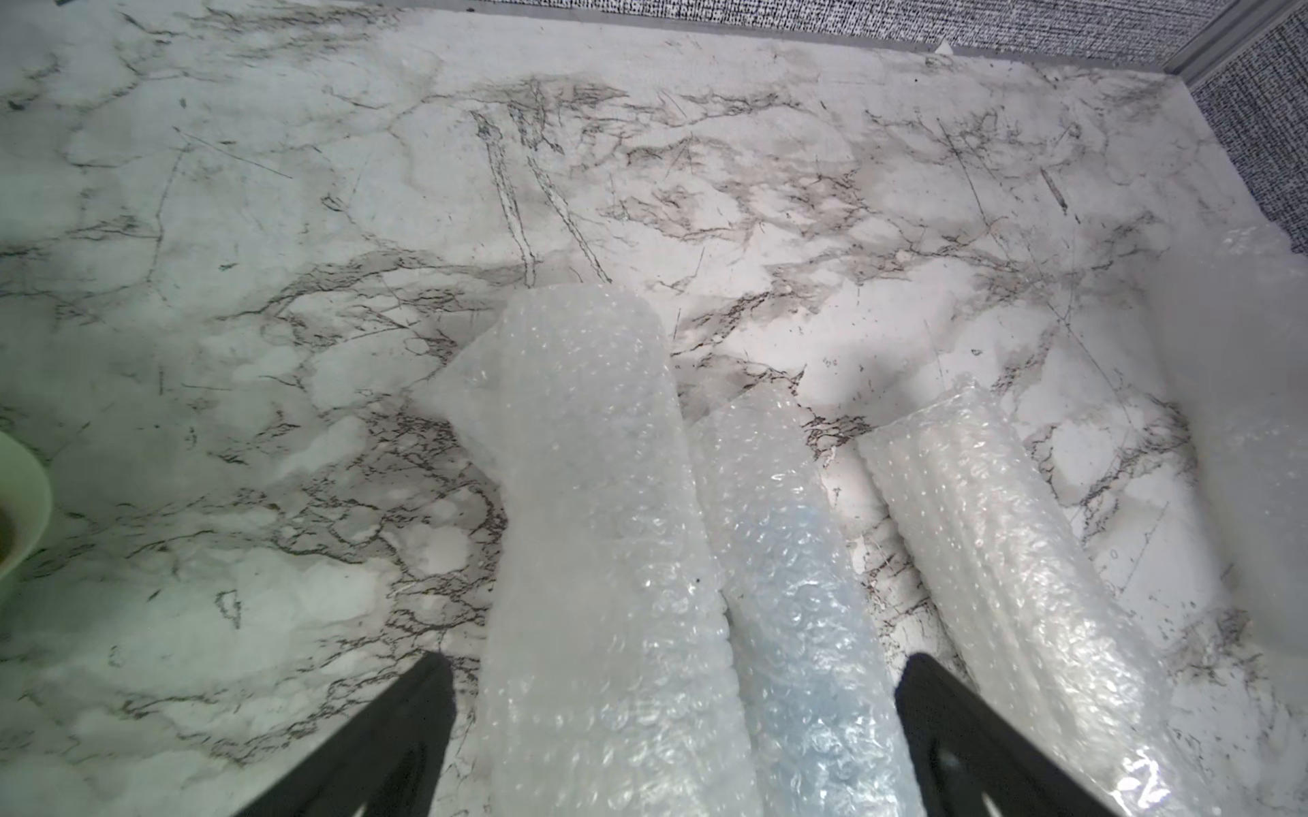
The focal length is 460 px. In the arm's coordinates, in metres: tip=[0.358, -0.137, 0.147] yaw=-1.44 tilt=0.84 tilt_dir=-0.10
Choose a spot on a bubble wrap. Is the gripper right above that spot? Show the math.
Bubble wrap: pixel (833, 764)
Where the gripper would land: (624, 644)
Offset right in the picture ~ 0.082 m
Offset up in the picture ~ -0.042 m
Picture right, in the arm's axes = (cos(yaw), sin(yaw)) = (cos(-1.44), sin(-1.44)) = (0.130, -0.991)
Picture up, in the arm's axes = (-sin(yaw), cos(yaw)) = (0.991, 0.130)
Move = offset right * picture right + offset up * picture up = 0.082 * (0.130, -0.991) + (-0.042) * (0.991, 0.130) = (-0.031, -0.087) m
New position = tip + move = (0.358, -0.137) + (-0.031, -0.087) = (0.327, -0.224) m
Distance to move = sqrt((-0.031)**2 + (-0.087)**2) = 0.092 m
Lined up (within 0.02 m)? 0.092 >= 0.02, so no
